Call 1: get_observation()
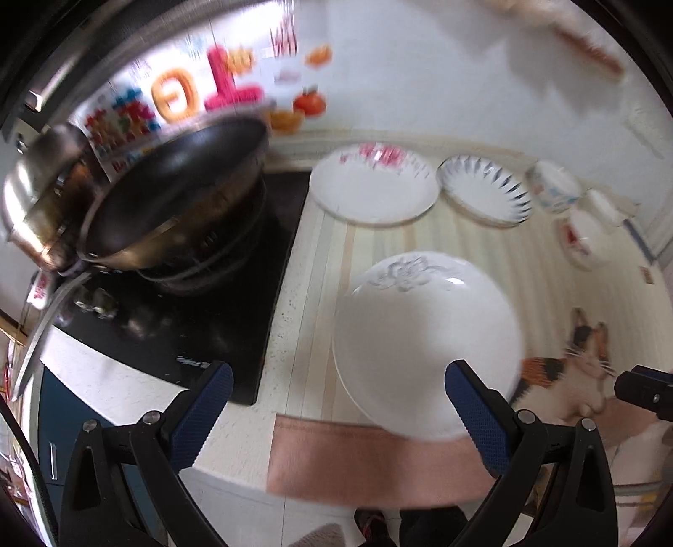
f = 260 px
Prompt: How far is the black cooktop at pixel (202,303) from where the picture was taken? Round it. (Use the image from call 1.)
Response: About 12 inches from the camera.

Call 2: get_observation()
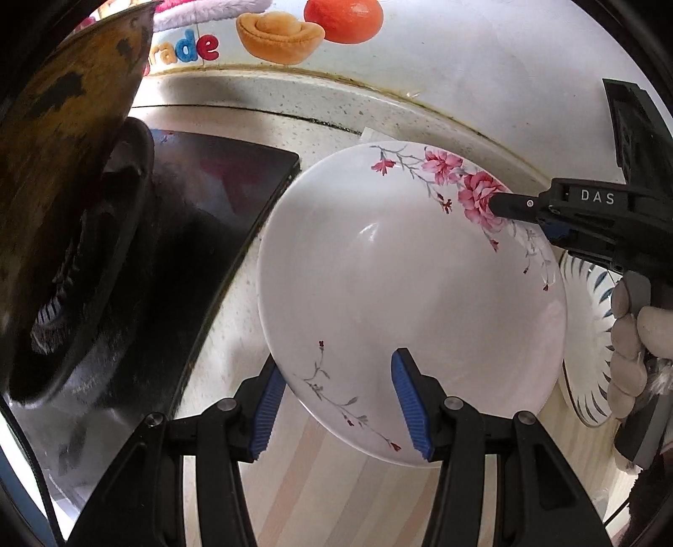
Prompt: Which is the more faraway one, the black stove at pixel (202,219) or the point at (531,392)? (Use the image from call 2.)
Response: The black stove at pixel (202,219) is more distant.

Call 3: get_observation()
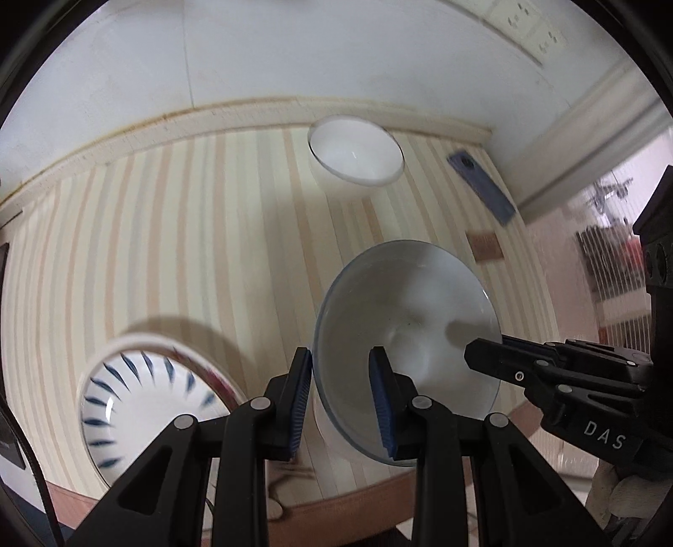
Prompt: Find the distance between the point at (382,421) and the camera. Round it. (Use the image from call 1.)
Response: 8 inches from the camera.

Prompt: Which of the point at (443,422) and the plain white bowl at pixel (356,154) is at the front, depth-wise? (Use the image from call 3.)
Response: It looks like the point at (443,422) is nearer.

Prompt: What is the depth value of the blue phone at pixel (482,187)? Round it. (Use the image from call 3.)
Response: 14 inches from the camera.

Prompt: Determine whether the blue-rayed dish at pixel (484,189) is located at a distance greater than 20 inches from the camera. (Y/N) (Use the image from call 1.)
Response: N

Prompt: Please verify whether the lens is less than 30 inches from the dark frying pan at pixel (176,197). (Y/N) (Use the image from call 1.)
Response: Y

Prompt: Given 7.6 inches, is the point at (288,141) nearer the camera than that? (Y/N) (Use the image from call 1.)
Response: N

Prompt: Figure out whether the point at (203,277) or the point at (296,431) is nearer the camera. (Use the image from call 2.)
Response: I'd say the point at (296,431).

